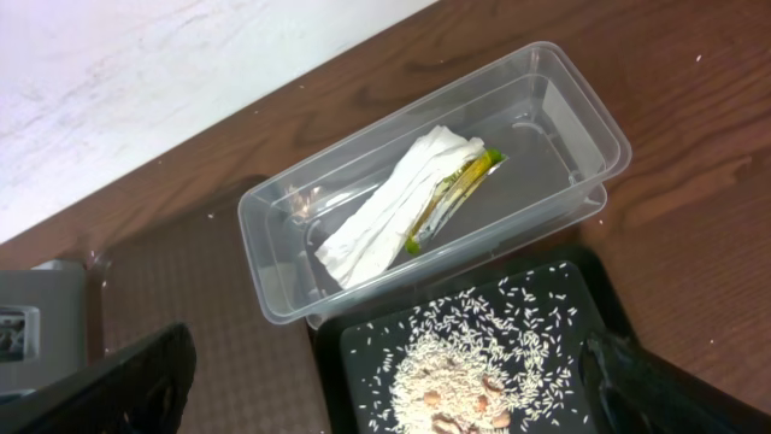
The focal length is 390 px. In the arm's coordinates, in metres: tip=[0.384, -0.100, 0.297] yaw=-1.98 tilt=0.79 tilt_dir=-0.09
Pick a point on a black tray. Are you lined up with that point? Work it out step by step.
Black tray: at (346, 367)
Where the gripper would land if it went straight down: (479, 346)
Offset right in the image ≈ -0.135 m
Offset up in the image ≈ -0.020 m
Image right, in the arm's axes = (cos(yaw), sin(yaw)) = (cos(-1.98), sin(-1.98)) = (-0.398, -0.917)
Image up, in the arm's axes = (-sin(yaw), cos(yaw)) = (0.917, -0.398)
Move = offset right × image right + offset up × image up = -0.135 × (-0.398, -0.917) + (-0.020) × (0.917, -0.398) = (0.035, 0.132) m
New position = tip + move = (0.384, -0.100) + (0.035, 0.132) = (0.419, 0.032) m
Distance to move = √(0.035² + 0.132²) = 0.137 m
Lined up (within 0.02 m)? 0.137 ≥ 0.02, so no
